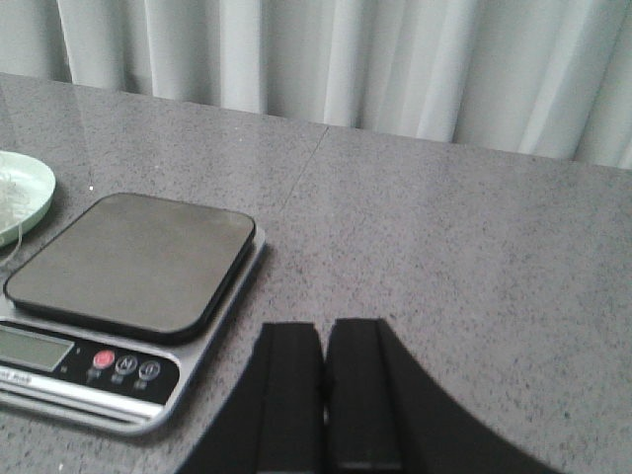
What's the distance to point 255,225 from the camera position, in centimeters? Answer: approx. 39.5 cm
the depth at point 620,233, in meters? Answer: approx. 0.494 m
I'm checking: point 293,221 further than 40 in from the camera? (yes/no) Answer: no
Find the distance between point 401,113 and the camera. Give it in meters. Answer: approx. 0.681 m
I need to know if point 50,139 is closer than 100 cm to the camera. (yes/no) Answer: yes
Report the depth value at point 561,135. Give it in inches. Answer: approx. 25.0 in
